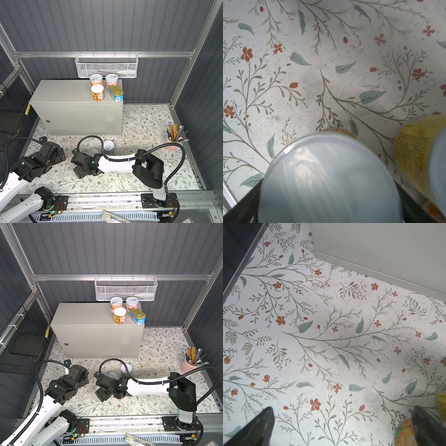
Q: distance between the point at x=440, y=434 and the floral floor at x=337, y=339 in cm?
21.6 cm
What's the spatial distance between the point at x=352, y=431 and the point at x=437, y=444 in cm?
19.8 cm
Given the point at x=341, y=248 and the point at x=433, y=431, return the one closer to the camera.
the point at x=433, y=431
